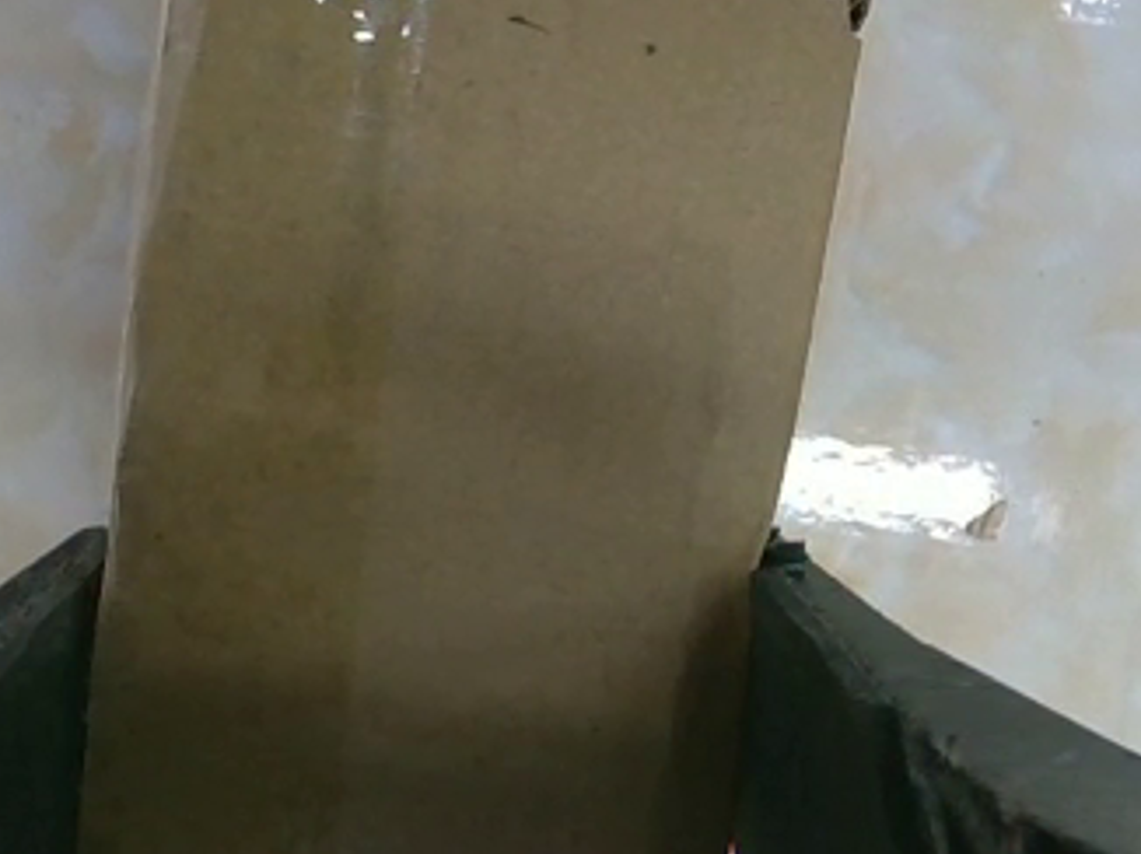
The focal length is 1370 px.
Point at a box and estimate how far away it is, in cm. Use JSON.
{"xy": [488, 190], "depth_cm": 11.6}
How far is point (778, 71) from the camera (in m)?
0.116
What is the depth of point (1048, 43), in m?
0.222
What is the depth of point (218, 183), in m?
0.115
